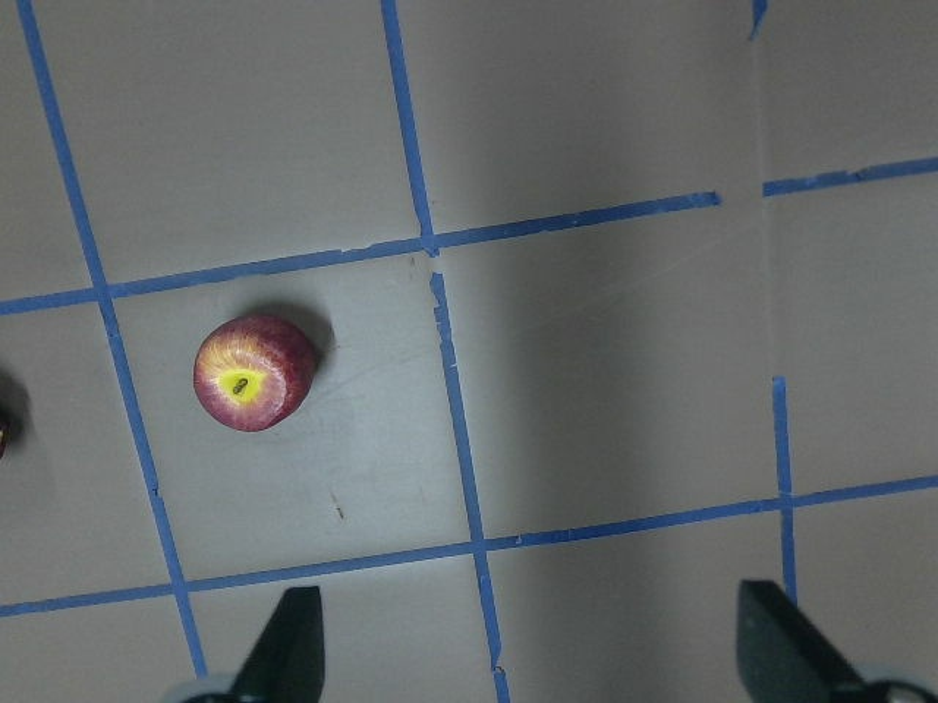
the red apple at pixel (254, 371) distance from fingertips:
0.320 meters
